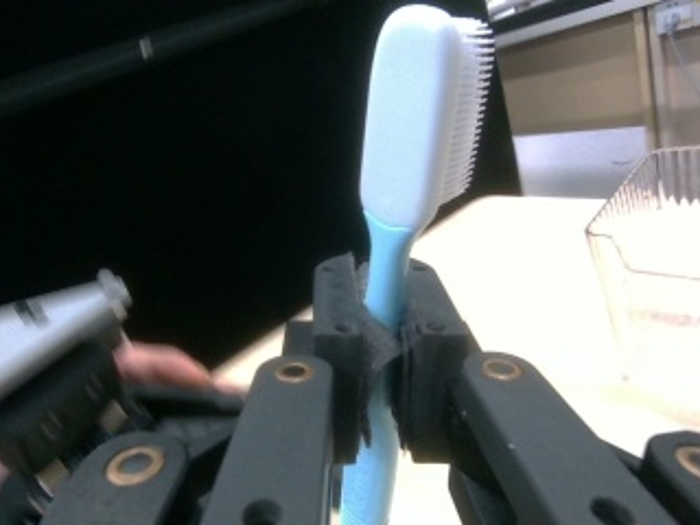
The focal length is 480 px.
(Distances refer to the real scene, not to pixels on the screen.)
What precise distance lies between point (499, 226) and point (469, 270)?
0.283 ft

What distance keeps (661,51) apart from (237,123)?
1214mm

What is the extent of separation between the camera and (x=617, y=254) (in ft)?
0.834

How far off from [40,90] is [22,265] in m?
0.145

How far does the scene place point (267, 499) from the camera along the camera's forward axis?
4.8 cm

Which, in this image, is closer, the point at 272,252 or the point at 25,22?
the point at 25,22

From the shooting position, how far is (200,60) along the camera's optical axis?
0.453m

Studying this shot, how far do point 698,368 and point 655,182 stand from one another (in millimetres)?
110

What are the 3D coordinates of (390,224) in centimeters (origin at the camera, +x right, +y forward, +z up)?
(0.7, 8.0, 0.6)

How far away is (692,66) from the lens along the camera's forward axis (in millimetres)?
1208

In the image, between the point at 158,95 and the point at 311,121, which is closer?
the point at 158,95

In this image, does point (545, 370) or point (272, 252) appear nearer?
point (545, 370)

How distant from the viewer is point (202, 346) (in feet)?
1.614

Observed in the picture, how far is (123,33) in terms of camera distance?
1.328 ft

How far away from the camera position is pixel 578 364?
0.318 metres

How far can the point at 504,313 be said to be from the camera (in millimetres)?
387

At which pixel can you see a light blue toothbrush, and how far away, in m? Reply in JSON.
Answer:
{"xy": [407, 162], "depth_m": 0.075}

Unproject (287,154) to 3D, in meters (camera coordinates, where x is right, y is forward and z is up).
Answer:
(-0.071, 0.538, 0.123)
